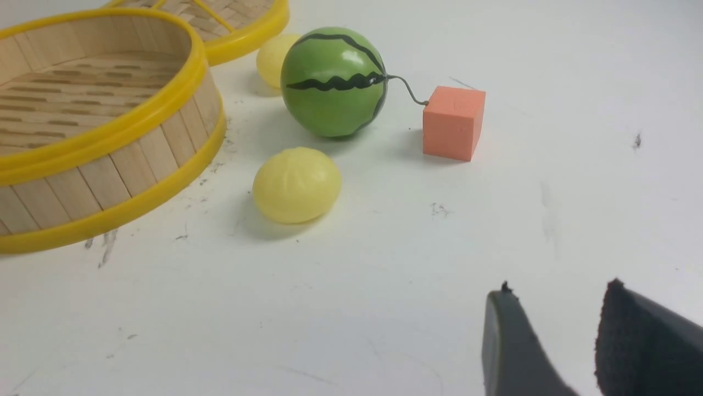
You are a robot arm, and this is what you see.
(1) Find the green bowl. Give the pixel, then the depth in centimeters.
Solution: No green bowl in view, so I can't say.
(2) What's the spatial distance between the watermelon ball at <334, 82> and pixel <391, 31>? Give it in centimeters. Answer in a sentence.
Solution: The actual distance between the watermelon ball at <334, 82> and pixel <391, 31> is close to 19.8 cm.
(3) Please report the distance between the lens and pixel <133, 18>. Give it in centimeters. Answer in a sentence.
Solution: From where the picture was taken, pixel <133, 18> is about 42.1 cm away.
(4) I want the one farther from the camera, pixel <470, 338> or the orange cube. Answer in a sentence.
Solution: Of pixel <470, 338> and the orange cube, the more remote from the camera is the orange cube.
